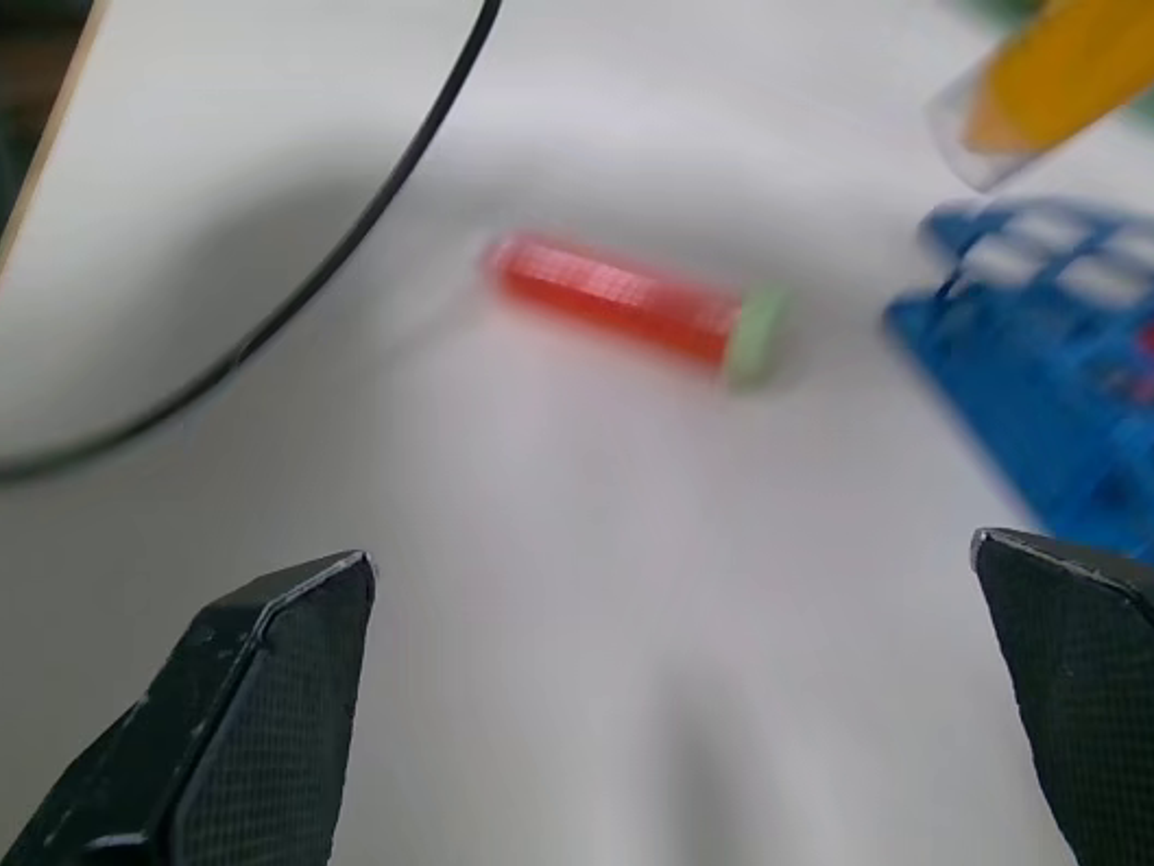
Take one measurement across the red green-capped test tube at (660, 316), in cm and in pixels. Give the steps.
Physical span ≈ 9.6 cm
Opposite edges: (497, 280), (770, 340)
Span in pixels = √((770 − 497)² + (340 − 280)²) = 280 px
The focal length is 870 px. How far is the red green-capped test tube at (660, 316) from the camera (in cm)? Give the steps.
Depth = focal length × physical span ÷ span in pixels = 870 × 9.6 ÷ 280 = 29.8 cm
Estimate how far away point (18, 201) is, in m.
0.323
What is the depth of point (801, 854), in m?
0.188
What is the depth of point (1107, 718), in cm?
7.5
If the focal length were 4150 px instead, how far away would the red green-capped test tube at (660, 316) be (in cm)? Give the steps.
Depth = focal length × physical span ÷ span in pixels = 4150 × 9.6 ÷ 280 = 142.3 cm
